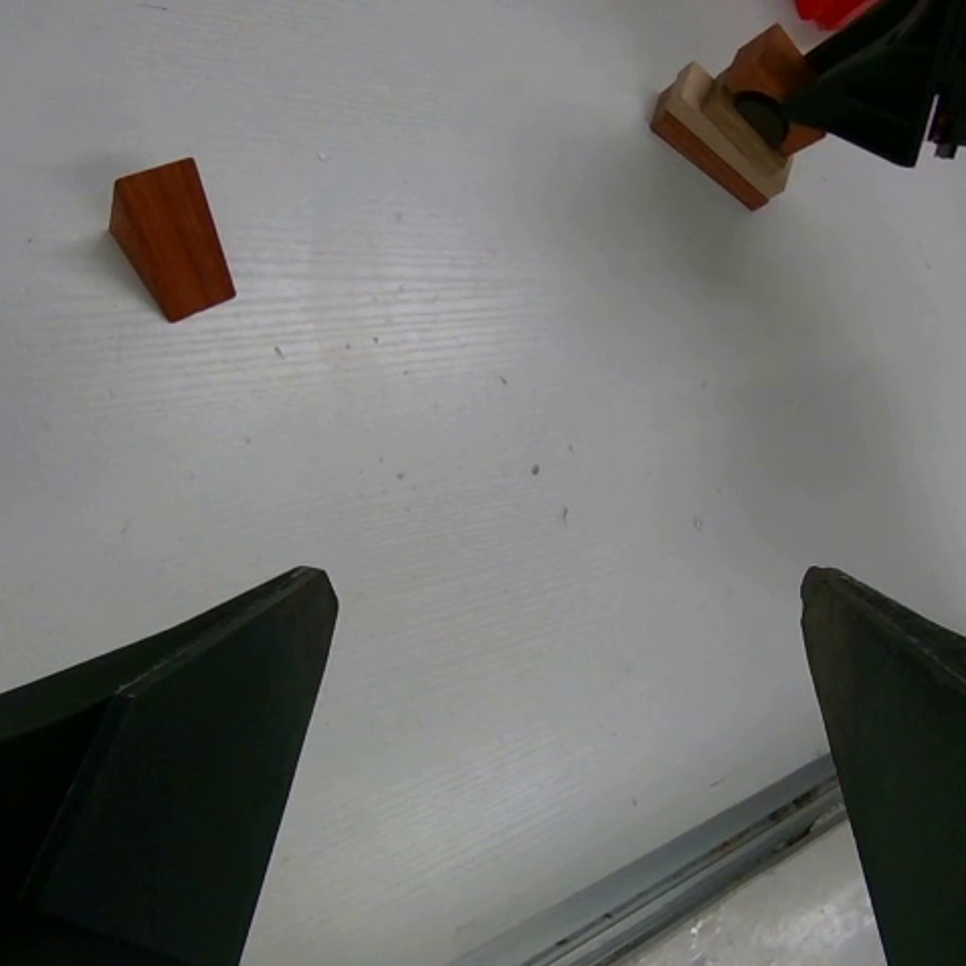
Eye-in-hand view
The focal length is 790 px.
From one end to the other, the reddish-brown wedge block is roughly 5.7 centimeters.
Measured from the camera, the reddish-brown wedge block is 28.9 centimeters away.
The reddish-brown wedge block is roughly 3.3 centimeters across.
